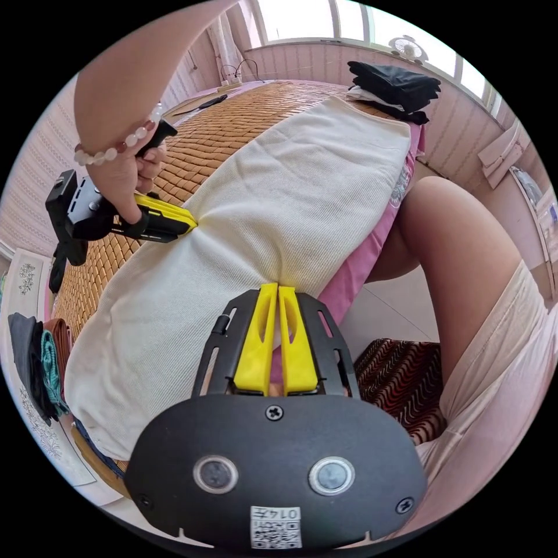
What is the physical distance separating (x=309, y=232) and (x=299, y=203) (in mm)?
51

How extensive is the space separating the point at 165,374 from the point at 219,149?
18.87 inches

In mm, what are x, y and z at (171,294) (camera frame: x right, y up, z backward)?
(-135, -12, -176)

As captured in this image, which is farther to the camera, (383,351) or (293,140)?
(383,351)

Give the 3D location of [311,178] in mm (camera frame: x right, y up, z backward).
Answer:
(44, 153, -204)

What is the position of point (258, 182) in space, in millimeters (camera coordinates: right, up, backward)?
(-33, 152, -214)

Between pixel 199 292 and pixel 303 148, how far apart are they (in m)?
0.285

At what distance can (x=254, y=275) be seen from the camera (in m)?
0.170

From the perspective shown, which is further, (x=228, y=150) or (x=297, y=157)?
(x=228, y=150)

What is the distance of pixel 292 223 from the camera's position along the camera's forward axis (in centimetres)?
17.3

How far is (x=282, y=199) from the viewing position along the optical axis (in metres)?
0.195

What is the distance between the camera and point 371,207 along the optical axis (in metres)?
0.181

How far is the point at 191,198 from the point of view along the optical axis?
0.225m

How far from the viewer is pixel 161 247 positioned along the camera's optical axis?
0.206 m

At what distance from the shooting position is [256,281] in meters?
0.167

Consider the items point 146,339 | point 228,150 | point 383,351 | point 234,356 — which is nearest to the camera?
point 234,356

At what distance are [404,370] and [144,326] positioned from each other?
53.2 centimetres

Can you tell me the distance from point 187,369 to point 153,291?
11.9 centimetres

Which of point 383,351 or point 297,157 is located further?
point 383,351

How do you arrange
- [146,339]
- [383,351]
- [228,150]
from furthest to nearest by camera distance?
1. [383,351]
2. [228,150]
3. [146,339]

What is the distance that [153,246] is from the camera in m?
0.206

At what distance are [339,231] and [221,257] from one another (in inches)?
5.40

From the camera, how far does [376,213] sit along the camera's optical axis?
0.181m
